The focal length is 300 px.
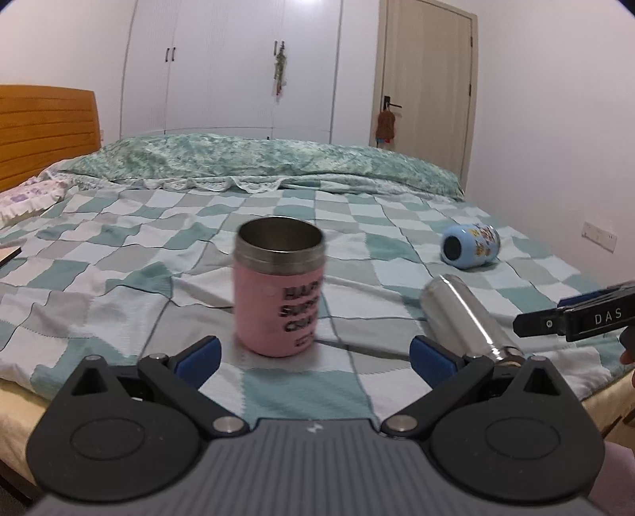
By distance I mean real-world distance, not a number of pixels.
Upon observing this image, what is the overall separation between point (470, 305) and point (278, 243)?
0.20 metres

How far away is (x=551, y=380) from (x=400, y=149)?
2.38 meters

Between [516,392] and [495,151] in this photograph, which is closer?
[516,392]

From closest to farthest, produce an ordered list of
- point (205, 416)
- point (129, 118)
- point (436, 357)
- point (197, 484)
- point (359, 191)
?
point (197, 484) < point (205, 416) < point (436, 357) < point (359, 191) < point (129, 118)

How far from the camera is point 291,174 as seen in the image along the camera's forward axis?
1011 millimetres

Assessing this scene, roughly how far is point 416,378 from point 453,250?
327 mm

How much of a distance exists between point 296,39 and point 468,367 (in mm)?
2394

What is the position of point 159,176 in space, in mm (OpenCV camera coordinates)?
(-593, -330, 966)

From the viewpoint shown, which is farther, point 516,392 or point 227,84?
point 227,84

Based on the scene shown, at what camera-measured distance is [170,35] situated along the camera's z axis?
62.58 inches

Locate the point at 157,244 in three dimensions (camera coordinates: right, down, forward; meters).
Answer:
(-0.297, -0.038, 0.496)

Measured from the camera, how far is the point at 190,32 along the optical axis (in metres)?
1.61

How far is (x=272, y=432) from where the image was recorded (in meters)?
0.06

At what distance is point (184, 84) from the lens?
1.80 metres

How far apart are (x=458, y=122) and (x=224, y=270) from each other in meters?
2.46

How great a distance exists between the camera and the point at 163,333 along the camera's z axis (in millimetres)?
262

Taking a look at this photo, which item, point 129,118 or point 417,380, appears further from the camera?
point 129,118

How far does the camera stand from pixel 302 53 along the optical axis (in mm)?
1798

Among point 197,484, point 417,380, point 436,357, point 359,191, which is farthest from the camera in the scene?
point 359,191

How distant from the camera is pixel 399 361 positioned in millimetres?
272

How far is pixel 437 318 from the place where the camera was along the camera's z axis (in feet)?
0.96

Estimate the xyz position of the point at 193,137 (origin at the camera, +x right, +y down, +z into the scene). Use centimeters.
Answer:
(-54.0, -55.5, 112.4)

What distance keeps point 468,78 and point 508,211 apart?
1214mm
